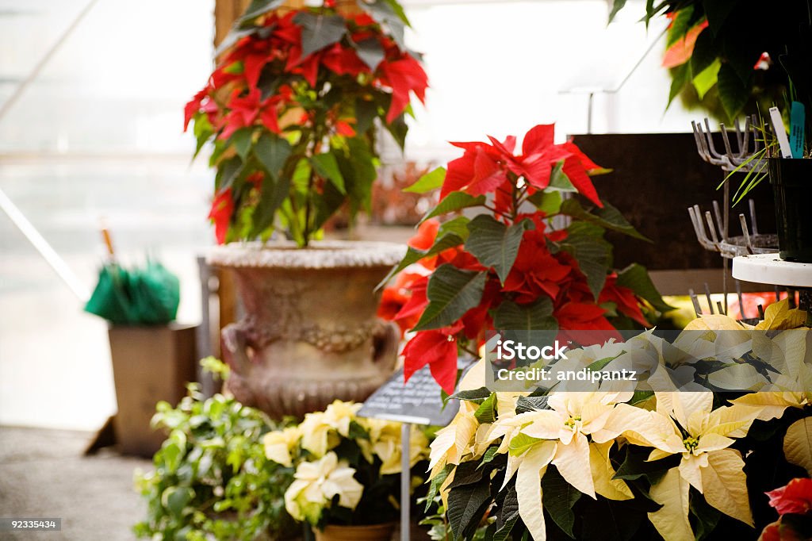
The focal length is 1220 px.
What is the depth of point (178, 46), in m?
5.105
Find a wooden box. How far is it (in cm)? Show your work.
Position in the image: (147, 378)
Edges: (130, 453), (162, 327)
Span in pixels = √((162 - 130)² + (453 - 327)²) = 130 px
Physical span ≈ 48.5 cm
Depth = focal length · physical span / span in pixels = 1220 · 48.5 / 130 = 455.2 cm
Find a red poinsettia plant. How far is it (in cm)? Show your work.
Position in the image: (513, 254)
Edges: (381, 314), (613, 207)
Span in pixels = √((613 - 381)² + (314 - 207)²) = 255 px
Physical span ≈ 48.7 cm
Depth = focal length · physical span / span in pixels = 1220 · 48.7 / 255 = 233.0 cm
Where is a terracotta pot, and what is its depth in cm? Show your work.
Position in the image: (308, 324)
Edges: (262, 410), (350, 243)
Span in pixels = √((350 - 262)² + (410 - 243)²) = 189 px
Physical span ≈ 49.8 cm
Depth = focal length · physical span / span in pixels = 1220 · 49.8 / 189 = 321.5 cm
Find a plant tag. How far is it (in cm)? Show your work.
Position in the image: (797, 129)
Edges: (797, 157), (798, 101)
Span in pixels = √((798 - 797)² + (157 - 101)²) = 56 px
Physical span ≈ 9.0 cm
Depth = focal length · physical span / span in pixels = 1220 · 9.0 / 56 = 196.1 cm
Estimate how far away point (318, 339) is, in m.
3.202
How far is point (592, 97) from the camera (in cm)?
283.6
